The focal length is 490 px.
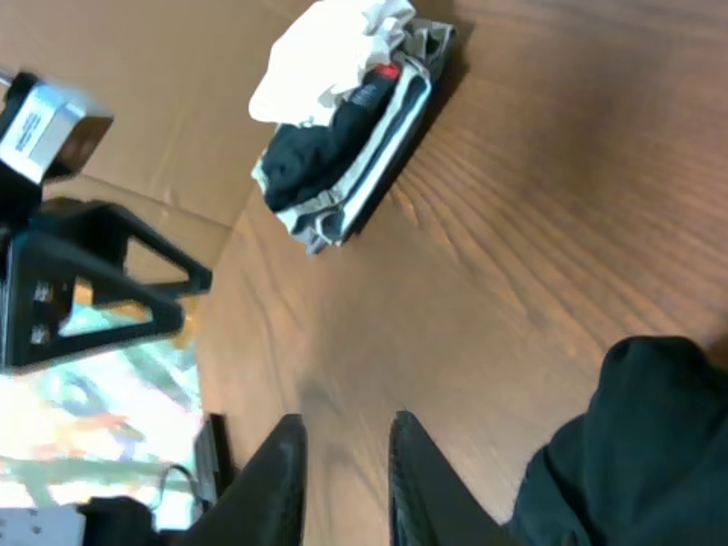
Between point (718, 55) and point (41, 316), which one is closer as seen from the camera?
point (41, 316)

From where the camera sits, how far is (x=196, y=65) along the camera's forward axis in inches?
31.62

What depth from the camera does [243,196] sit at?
3.059ft

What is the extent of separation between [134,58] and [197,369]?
52.3cm

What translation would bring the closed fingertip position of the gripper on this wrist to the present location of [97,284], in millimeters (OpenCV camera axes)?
(-123, -29, 134)

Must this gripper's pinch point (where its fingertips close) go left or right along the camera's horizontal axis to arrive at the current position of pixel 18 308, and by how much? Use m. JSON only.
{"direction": "left", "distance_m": 0.152}

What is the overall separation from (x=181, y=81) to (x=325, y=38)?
377 millimetres

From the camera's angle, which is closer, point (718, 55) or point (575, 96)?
point (718, 55)

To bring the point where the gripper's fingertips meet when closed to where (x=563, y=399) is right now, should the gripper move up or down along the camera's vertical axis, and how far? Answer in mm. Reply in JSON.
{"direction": "down", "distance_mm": 39}

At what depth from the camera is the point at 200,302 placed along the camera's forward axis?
95.8cm

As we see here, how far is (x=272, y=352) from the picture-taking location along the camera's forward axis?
625mm

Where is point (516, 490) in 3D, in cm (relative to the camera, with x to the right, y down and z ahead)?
(9.0, 12.8, 29.2)

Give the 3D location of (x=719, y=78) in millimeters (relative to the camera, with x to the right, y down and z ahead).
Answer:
(194, -107, 272)

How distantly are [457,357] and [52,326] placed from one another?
259 mm

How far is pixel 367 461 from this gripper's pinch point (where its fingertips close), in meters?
0.34

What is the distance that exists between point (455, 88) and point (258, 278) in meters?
0.41

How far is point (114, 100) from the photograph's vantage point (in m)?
0.79

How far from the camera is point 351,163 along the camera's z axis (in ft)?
1.71

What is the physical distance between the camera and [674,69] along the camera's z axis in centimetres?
29.5

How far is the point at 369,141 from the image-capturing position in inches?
19.89

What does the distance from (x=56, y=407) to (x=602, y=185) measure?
1123mm

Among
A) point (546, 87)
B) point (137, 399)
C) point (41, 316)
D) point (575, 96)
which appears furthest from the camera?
point (137, 399)

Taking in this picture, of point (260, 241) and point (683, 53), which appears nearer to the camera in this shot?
point (683, 53)

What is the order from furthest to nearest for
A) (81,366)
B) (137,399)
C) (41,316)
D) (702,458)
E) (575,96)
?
(137,399), (81,366), (575,96), (41,316), (702,458)

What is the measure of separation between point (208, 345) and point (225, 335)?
0.07 metres

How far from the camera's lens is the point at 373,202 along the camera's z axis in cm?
53.0

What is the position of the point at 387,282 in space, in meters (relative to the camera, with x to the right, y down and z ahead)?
(0.022, 0.009, 0.469)
